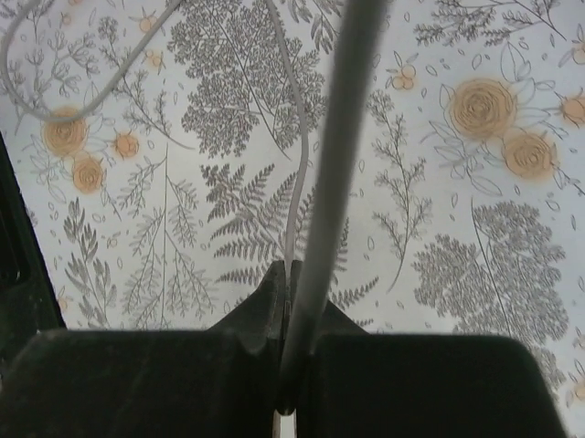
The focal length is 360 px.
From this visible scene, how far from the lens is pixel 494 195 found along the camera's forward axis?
0.22 m

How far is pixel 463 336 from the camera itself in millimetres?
33

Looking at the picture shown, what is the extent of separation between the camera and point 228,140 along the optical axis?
255 millimetres

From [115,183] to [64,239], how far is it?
6.2 centimetres

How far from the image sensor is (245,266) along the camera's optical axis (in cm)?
25.1

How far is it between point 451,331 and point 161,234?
209 millimetres

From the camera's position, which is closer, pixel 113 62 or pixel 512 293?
pixel 512 293

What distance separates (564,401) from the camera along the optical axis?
21.3 centimetres

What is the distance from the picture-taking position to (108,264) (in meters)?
0.27

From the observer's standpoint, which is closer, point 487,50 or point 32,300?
point 487,50

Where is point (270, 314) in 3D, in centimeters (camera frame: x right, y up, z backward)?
(-0.6, -2.2, -8.8)

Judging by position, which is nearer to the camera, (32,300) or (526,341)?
(526,341)

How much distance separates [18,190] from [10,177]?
0.01m

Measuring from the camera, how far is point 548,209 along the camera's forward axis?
0.22 metres

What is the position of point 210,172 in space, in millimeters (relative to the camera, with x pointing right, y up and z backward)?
(-59, 37, -257)

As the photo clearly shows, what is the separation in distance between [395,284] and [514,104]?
0.14 m

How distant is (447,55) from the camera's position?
23.0 cm

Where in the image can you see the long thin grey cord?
[302, 173]
